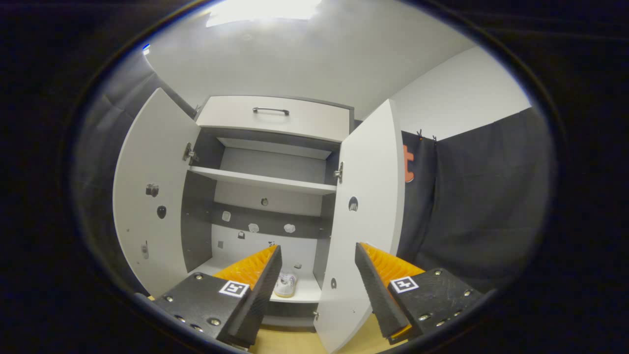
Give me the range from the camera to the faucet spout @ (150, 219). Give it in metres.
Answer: No faucet spout in view, so I can't say.
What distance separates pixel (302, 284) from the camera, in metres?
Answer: The range from the camera to pixel (302, 284) is 0.518 m.
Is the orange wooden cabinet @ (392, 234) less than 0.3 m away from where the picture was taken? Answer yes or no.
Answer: I can't answer that: there isn't an orange wooden cabinet in the photo.
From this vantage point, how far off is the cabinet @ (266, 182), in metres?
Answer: Relative to the camera, the cabinet @ (266, 182) sits at a depth of 0.439 m.
